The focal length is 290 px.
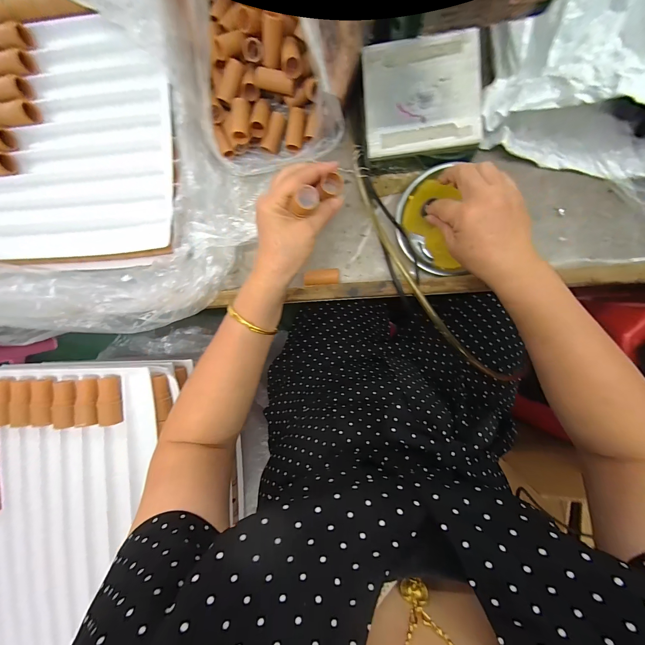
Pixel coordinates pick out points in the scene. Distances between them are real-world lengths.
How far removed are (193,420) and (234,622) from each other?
0.176 m

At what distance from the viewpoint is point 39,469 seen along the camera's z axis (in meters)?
0.388

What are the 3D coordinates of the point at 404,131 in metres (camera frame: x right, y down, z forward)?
(0.091, -0.213, 0.325)

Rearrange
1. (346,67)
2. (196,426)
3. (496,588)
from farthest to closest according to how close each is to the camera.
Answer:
1. (346,67)
2. (196,426)
3. (496,588)

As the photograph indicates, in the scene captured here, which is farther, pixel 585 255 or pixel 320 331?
pixel 320 331

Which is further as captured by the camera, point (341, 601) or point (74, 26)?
point (74, 26)

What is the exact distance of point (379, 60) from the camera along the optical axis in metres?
0.324

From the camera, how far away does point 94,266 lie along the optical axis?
0.411 metres

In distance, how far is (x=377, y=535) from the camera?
0.172m

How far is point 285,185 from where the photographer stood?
27.4 centimetres

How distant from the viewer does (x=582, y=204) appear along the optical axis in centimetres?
35.5

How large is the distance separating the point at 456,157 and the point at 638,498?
0.365 metres

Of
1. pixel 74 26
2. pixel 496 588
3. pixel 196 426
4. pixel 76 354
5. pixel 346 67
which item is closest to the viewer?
pixel 496 588

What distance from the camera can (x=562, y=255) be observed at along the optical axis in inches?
14.02

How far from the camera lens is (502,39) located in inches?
12.74

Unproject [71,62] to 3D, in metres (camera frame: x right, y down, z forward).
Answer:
(-0.329, -0.340, 0.381)

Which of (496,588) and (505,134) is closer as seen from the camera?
(496,588)

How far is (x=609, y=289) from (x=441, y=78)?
80.8cm

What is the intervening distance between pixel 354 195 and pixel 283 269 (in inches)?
6.57

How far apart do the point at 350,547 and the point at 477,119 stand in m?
0.407

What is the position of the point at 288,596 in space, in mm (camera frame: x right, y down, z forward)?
(-18, 149, 159)

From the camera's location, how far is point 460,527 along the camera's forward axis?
17.0 centimetres

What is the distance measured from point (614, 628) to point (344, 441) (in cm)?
20.4
